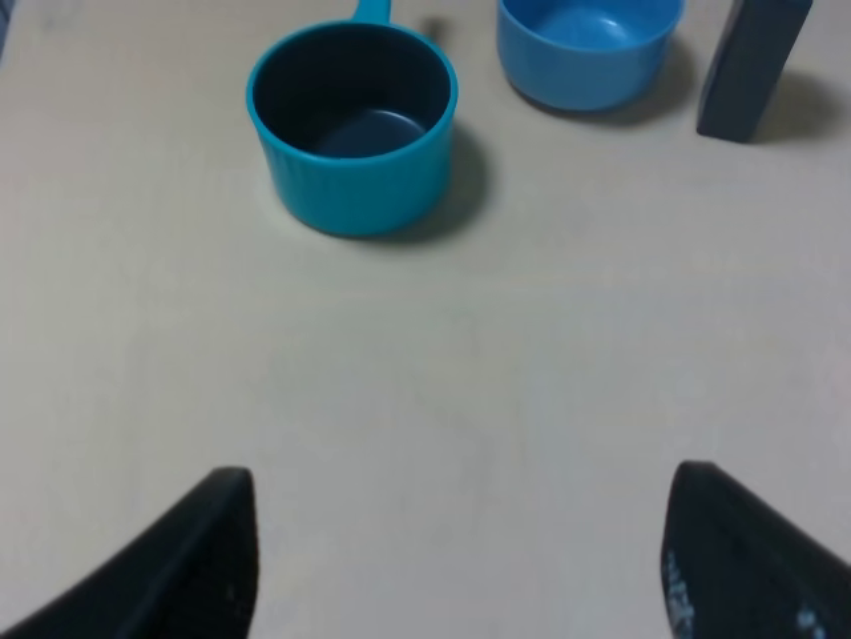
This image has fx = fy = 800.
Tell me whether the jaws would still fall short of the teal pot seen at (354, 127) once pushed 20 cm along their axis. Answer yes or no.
yes

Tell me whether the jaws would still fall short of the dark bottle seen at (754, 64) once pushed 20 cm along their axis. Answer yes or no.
yes

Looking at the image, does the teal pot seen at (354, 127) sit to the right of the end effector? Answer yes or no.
no

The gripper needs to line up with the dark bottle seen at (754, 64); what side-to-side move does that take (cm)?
Maybe 17.1 cm right.

